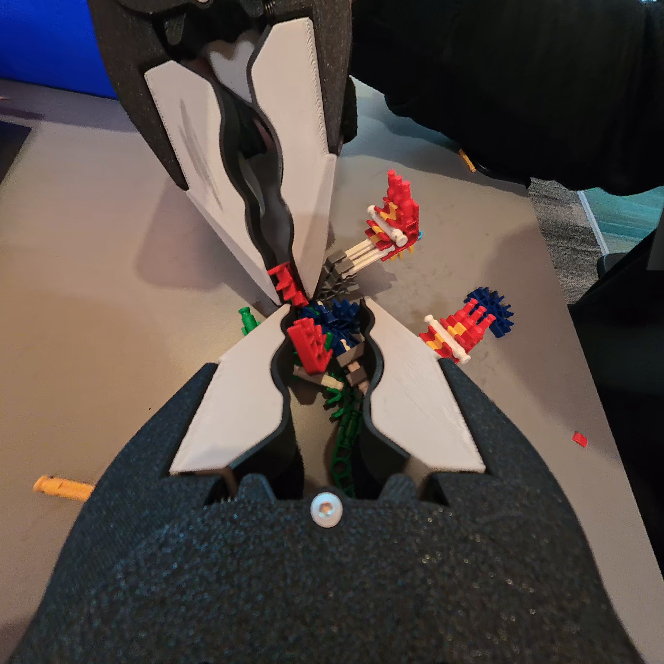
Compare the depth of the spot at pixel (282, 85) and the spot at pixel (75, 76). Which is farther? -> the spot at pixel (75, 76)
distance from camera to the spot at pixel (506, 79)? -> about 197 millimeters
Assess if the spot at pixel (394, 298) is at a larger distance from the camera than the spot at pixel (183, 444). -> yep
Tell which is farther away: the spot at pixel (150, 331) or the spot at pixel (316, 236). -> the spot at pixel (150, 331)
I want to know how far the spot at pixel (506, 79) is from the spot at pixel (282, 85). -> about 192 millimeters
